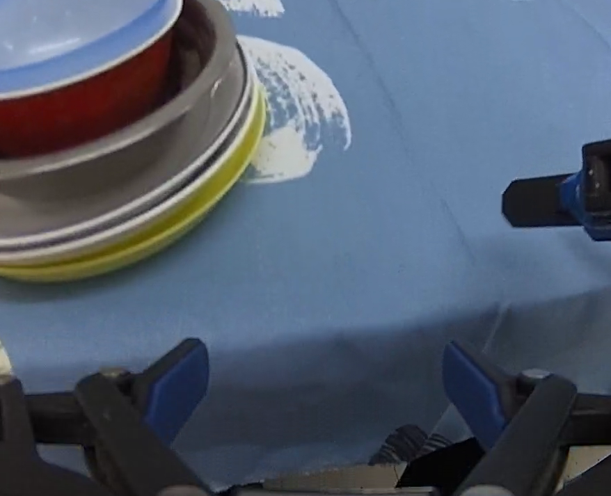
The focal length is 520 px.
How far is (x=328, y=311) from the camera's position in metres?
0.192

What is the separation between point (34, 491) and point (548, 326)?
0.705 feet

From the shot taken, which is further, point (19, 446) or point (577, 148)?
point (577, 148)

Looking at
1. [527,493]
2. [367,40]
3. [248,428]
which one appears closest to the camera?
[527,493]

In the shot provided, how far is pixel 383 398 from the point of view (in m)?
0.213

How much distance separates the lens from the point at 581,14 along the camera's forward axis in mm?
413

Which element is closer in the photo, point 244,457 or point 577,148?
point 244,457

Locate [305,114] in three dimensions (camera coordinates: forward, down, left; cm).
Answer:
(26.2, -6.9, 0.0)

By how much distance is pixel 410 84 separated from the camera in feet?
0.952

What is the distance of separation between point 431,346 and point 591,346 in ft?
0.351

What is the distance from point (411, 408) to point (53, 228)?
16.5 cm

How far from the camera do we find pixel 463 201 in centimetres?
23.5

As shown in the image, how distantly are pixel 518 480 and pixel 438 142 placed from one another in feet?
0.718

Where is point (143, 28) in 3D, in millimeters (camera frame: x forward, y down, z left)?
(166, -77, 58)

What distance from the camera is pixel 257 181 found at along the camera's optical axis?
22.9 cm

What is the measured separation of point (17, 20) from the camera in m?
0.186

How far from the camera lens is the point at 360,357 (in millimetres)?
195
